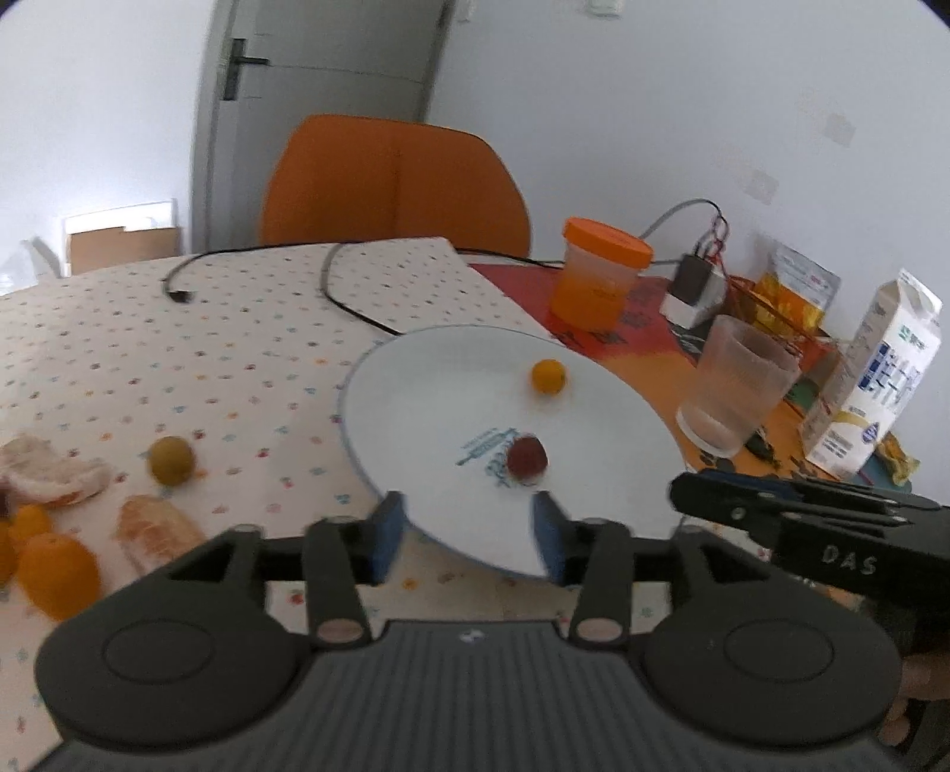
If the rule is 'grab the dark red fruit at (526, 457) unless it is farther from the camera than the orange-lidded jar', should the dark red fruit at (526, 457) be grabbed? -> yes
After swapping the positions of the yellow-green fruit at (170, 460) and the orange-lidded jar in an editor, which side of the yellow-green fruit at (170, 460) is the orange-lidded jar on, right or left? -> left
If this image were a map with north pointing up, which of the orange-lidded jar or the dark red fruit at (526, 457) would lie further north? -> the orange-lidded jar
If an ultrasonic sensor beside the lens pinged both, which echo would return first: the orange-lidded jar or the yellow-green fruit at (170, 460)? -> the yellow-green fruit
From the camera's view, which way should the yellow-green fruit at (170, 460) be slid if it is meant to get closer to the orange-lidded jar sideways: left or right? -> right
